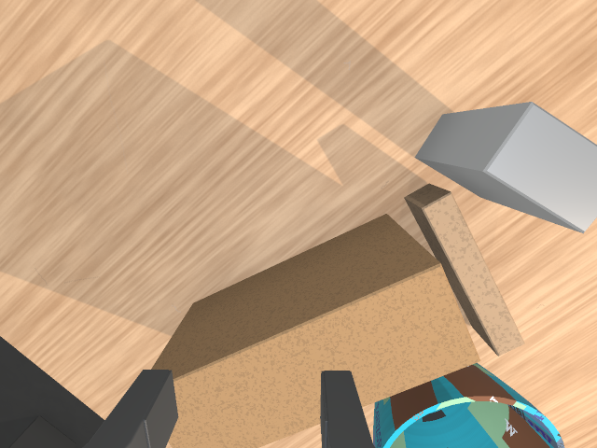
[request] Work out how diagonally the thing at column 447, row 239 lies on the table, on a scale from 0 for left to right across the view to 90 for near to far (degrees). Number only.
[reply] 59
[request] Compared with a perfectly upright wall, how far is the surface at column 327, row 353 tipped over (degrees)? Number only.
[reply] 90
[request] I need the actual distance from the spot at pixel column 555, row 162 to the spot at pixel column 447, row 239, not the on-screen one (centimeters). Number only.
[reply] 6.4
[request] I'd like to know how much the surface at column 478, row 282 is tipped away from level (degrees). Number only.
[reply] 0
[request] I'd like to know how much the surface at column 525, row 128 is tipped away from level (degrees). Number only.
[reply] 0
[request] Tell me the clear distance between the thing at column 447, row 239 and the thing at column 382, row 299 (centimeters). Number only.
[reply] 1.3
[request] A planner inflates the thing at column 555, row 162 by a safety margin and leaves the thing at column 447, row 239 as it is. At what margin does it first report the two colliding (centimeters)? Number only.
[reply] 0.8
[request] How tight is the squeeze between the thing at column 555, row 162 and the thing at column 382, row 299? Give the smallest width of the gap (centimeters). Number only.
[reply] 3.6
